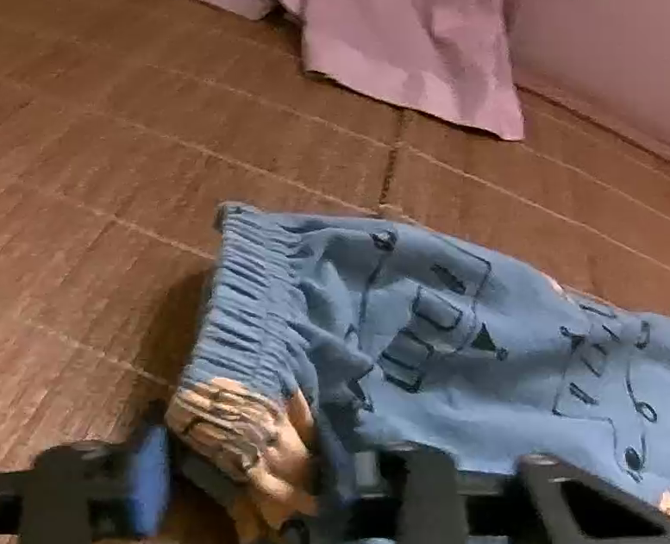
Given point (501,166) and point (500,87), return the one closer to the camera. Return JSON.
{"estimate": "point (501,166)"}
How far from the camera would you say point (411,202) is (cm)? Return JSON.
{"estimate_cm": 29.2}
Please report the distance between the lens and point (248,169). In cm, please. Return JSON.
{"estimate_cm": 26.9}
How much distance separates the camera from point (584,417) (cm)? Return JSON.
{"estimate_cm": 21.1}
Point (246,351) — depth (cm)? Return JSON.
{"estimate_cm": 14.8}
